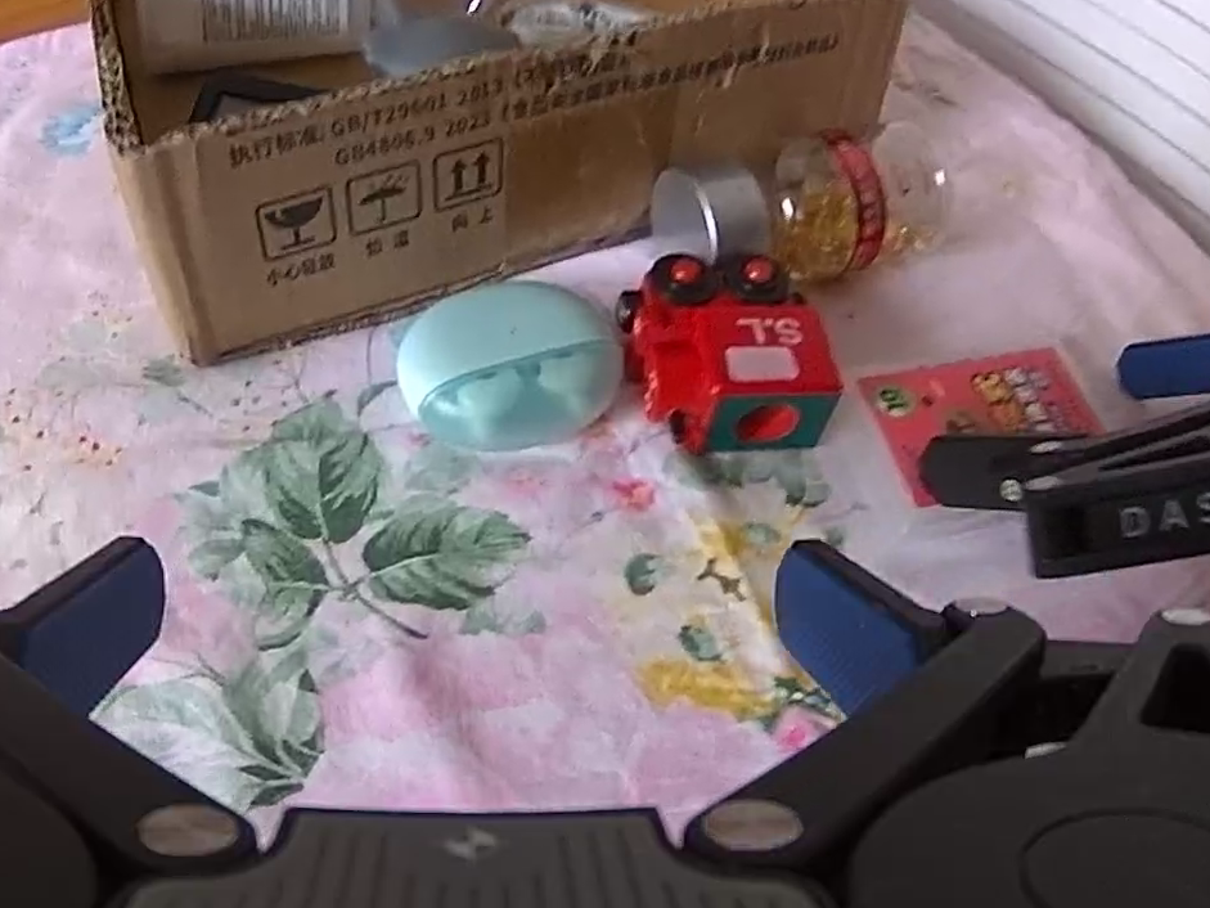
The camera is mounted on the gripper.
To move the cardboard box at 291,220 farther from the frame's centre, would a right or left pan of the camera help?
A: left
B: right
B
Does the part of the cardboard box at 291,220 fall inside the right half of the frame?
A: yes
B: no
B
